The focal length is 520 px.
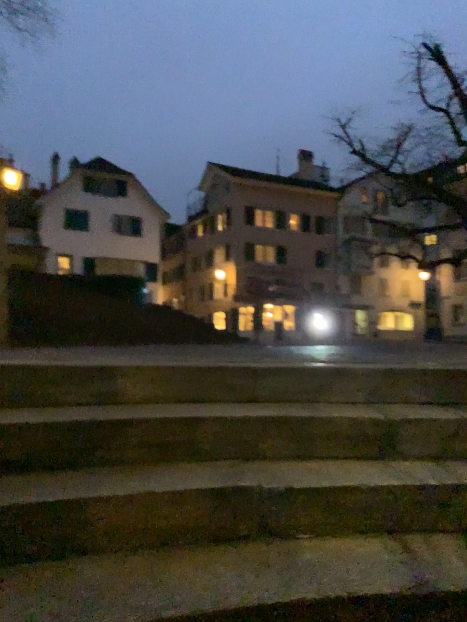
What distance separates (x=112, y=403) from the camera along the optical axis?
1948 mm

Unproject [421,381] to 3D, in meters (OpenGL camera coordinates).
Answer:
(0.83, -0.34, -2.31)

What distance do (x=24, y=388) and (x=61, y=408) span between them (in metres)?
0.26

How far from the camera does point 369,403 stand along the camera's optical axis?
2.22 meters

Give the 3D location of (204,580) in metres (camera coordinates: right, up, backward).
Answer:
(-0.07, -0.68, -1.28)

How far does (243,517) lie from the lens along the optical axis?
153 centimetres

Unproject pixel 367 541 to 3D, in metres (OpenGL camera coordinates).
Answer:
(0.40, -0.70, -1.54)

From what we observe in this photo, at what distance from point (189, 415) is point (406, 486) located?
74cm

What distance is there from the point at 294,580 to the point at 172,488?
411mm

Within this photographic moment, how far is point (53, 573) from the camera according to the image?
1271 mm

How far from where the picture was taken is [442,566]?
4.65ft

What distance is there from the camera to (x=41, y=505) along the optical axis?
53.9 inches

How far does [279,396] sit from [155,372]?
1.76ft

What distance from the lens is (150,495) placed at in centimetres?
147

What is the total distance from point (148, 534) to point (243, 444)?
52 centimetres

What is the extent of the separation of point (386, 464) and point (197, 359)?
87cm

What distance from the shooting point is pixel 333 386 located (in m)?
2.30

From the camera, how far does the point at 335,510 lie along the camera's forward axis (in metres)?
1.59
